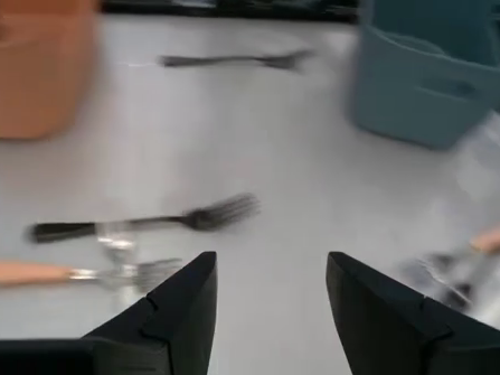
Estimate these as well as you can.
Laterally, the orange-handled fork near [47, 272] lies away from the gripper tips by 172 millimeters to the left.
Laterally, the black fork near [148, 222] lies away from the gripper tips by 99 millimeters to the left.
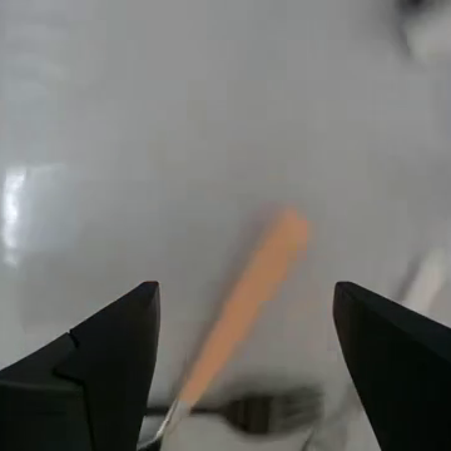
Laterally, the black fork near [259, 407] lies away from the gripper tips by 21 millimeters to the right.
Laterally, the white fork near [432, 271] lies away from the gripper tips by 151 millimeters to the right.
